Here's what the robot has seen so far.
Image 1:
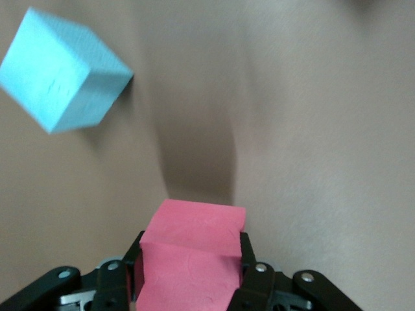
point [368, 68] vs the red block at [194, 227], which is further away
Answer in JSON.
{"result": "point [368, 68]"}
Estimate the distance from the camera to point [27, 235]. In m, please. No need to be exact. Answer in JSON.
{"result_m": 0.31}
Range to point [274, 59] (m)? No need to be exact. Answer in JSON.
{"result_m": 0.20}
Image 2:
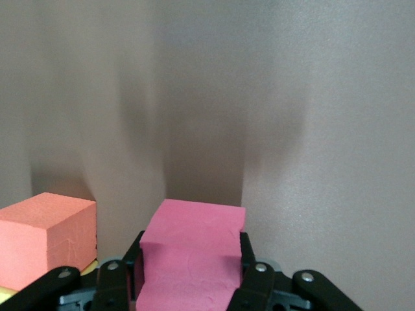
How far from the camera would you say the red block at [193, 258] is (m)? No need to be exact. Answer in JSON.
{"result_m": 0.13}
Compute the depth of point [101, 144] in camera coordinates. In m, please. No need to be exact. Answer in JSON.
{"result_m": 0.23}
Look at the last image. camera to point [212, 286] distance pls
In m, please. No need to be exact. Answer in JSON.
{"result_m": 0.13}
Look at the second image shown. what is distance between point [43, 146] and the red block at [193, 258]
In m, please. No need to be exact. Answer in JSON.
{"result_m": 0.20}
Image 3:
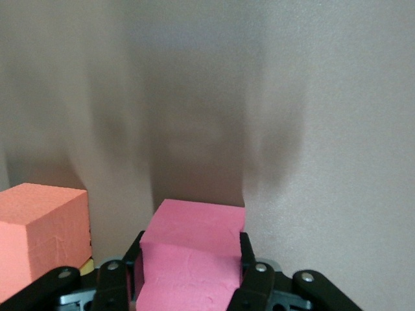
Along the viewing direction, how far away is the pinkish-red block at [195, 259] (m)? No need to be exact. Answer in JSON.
{"result_m": 0.13}
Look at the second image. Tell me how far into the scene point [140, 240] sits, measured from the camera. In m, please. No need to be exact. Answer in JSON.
{"result_m": 0.14}
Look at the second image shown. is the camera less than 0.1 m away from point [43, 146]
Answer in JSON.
{"result": false}
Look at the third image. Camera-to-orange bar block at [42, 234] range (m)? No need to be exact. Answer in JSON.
{"result_m": 0.16}
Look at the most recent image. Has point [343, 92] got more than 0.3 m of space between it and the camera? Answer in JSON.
{"result": false}
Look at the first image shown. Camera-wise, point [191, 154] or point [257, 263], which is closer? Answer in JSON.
{"result": "point [257, 263]"}
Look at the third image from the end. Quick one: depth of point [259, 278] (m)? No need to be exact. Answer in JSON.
{"result_m": 0.11}
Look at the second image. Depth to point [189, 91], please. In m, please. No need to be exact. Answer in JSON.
{"result_m": 0.20}
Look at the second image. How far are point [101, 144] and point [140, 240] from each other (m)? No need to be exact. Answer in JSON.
{"result_m": 0.12}
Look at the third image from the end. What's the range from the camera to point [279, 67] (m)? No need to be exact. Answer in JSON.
{"result_m": 0.20}
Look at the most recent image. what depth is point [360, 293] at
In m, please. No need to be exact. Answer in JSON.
{"result_m": 0.18}
